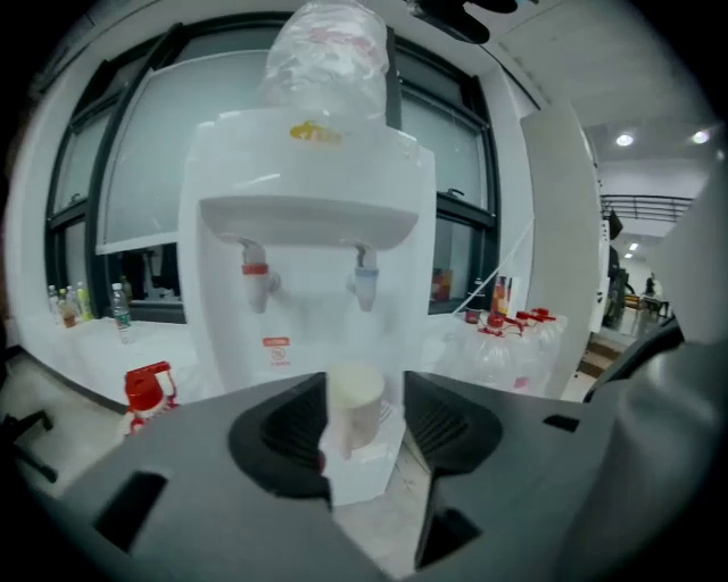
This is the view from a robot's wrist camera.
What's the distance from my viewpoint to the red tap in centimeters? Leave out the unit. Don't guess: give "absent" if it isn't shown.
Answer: 14
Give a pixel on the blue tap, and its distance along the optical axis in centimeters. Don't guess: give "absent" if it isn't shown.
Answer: <365, 277>, 16 cm
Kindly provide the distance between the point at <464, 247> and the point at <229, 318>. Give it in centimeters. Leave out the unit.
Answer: 154
